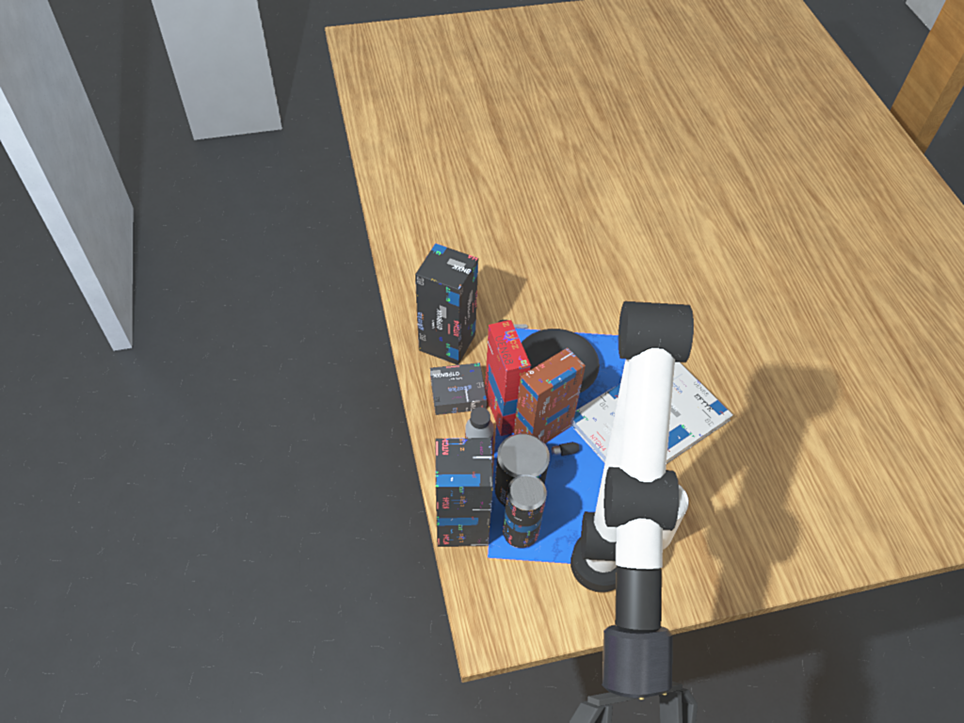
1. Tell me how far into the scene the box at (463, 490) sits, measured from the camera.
1.10 metres.
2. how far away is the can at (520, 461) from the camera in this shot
1.20 metres.
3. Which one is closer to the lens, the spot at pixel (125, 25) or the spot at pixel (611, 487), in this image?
The spot at pixel (611, 487).
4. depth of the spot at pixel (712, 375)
1.44 metres.
